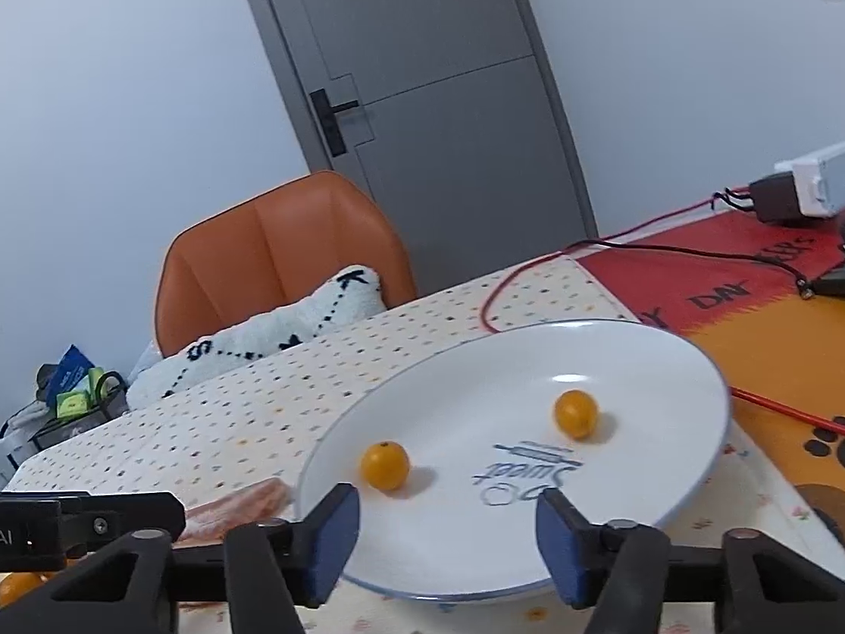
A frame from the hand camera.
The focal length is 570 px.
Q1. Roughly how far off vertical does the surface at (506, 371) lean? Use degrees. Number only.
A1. 47

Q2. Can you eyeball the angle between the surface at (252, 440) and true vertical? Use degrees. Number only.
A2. 90

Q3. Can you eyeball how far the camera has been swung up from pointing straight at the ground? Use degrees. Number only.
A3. 71

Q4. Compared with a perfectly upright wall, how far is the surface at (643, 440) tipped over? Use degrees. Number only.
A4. 70

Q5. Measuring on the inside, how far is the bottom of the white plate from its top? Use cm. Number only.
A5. 3.3

